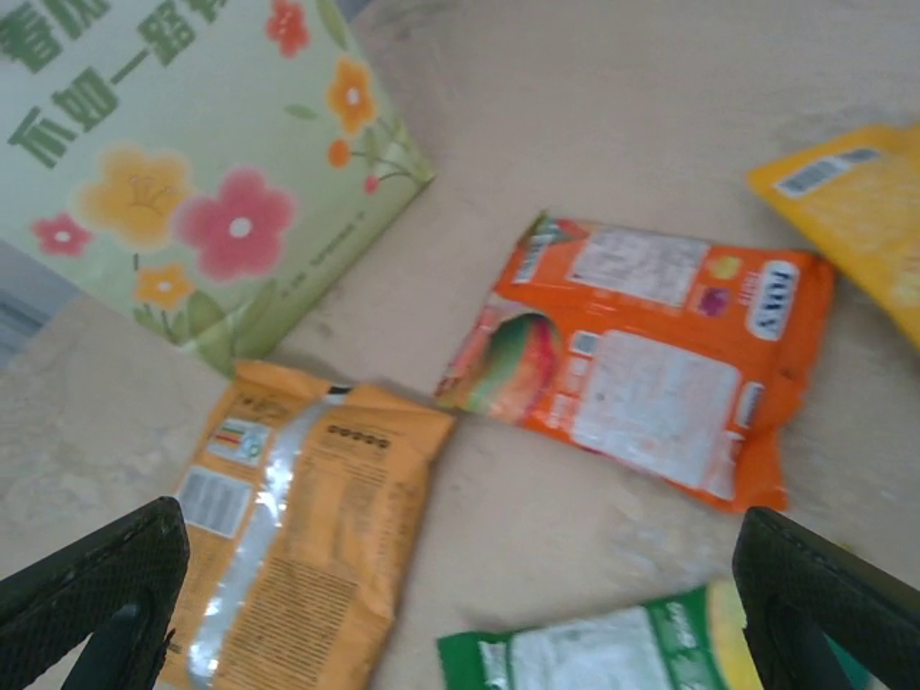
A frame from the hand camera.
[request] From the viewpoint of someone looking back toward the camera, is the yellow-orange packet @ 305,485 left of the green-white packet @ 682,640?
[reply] no
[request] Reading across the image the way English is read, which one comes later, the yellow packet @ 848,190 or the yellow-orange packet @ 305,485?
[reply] the yellow packet
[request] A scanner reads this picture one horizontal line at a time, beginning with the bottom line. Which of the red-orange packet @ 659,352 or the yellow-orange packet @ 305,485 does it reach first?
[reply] the yellow-orange packet
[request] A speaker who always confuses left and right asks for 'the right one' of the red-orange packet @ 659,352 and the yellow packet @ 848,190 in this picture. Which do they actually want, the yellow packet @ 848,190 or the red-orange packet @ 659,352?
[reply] the red-orange packet
